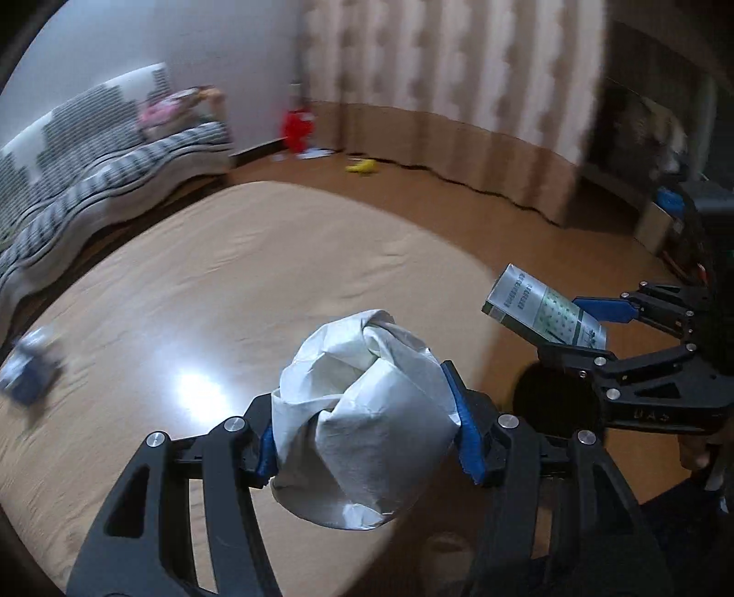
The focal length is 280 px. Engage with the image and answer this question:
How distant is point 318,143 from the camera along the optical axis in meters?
2.00

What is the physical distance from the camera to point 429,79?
1323 millimetres

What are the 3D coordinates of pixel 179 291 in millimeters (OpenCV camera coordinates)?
(-217, -7, 272)

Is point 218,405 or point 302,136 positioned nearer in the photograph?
point 218,405

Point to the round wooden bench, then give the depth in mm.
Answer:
[257,285], 285 mm

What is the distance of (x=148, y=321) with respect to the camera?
9.32 inches

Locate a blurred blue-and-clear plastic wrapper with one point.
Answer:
[30, 368]

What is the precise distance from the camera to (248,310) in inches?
10.22

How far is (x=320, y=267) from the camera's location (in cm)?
31.1

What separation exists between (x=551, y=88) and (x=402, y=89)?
93.4 cm

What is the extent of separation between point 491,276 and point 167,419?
368mm

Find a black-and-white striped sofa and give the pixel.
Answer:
(92, 156)

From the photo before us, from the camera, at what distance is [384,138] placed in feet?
5.75

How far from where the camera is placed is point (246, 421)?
2.93 inches

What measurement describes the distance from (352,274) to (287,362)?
0.12 m

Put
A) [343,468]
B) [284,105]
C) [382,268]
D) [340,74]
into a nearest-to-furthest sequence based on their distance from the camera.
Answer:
[343,468] → [382,268] → [340,74] → [284,105]

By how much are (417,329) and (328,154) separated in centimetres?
211.5

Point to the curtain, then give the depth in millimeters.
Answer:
(459, 69), 1189 millimeters

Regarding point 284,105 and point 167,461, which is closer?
point 167,461

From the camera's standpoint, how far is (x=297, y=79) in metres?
1.75

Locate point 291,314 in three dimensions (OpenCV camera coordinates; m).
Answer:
(-0.073, 0.016, 0.259)
